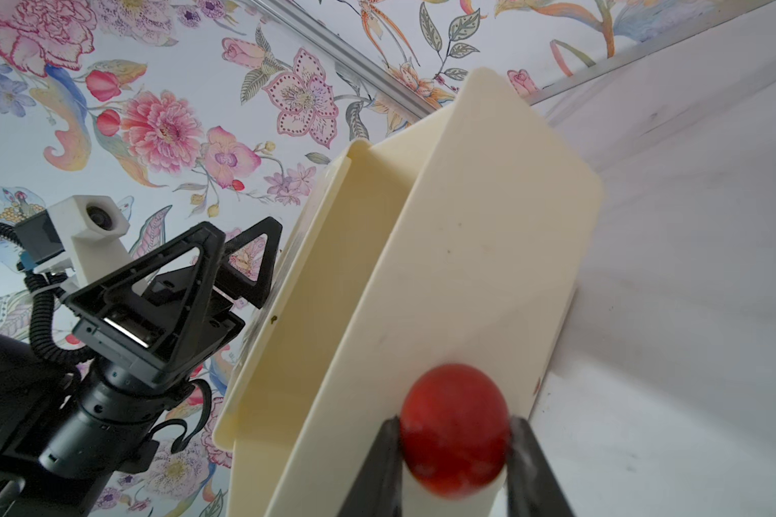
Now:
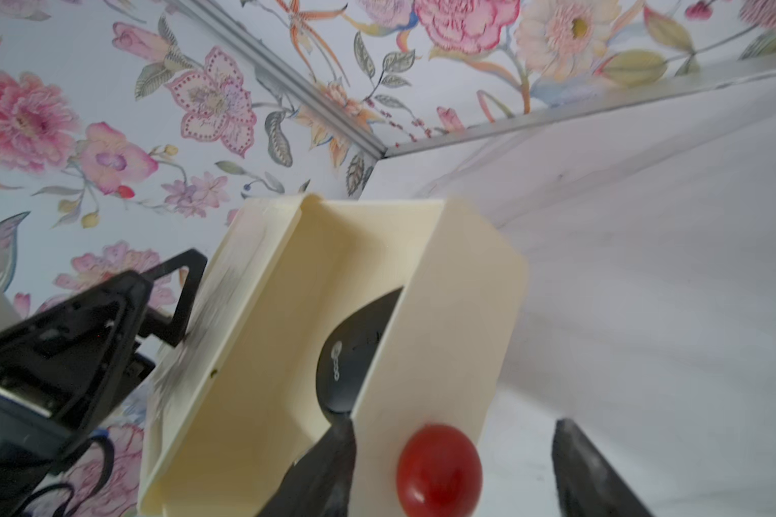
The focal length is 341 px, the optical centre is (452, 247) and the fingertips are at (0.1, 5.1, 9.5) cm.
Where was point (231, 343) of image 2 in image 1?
[293, 294]
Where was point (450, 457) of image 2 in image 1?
[468, 403]
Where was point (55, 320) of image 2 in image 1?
[151, 266]
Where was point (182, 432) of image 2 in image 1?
[249, 371]
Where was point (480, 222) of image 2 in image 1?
[520, 107]
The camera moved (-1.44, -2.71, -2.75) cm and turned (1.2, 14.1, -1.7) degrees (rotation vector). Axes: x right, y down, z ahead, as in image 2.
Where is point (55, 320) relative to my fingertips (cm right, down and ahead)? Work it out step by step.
Match in image 1: (151, 266)
Lens distortion: small
With the camera's turn undone = (151, 266) rotated by (-1.2, -14.1, 1.7) degrees = (-46, 267)
Shift in x = -46 - 55 = -101 px
Pixels from centre = -46 - 452 = -498 px
Depth = (focal length × move right - pixels from centre × move ahead) / shift = (341 × (-1.44) - (-498) × (-2.75)) / (-101) = (-491.04 - 1369.5) / (-101) = -1860.54 / (-101) = 18.4 cm
Right of the camera ≈ -21.4 cm
Down from the camera ≈ 3.7 cm
Offset = (right, down, depth) - fingertips = (-21.4, 3.7, 18.4) - (0.1, 5.1, 9.5) = (-21.5, -1.4, 8.9) cm
Would closing now pinch that exact spot? no
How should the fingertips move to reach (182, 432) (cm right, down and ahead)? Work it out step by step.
Match in image 1: (249, 371)
Lens distortion: small
With the camera's turn undone = (249, 371) rotated by (-1.2, -14.1, 1.7) degrees = (105, 398)
Shift in x = 105 - 182 = -77 px
Pixels from centre = 105 - 452 = -347 px
Depth = (focal length × move right - pixels from centre × move ahead) / shift = (341 × (-1.44) - (-347) × (-2.75)) / (-77) = (-491.04 - 954.25) / (-77) = -1445.29 / (-77) = 18.8 cm
Right of the camera ≈ -14.9 cm
Down from the camera ≈ 9.6 cm
Offset = (right, down, depth) - fingertips = (-14.9, 9.6, 18.8) - (0.1, 5.1, 9.5) = (-15.0, 4.5, 9.3) cm
Would closing now pinch that exact spot? no
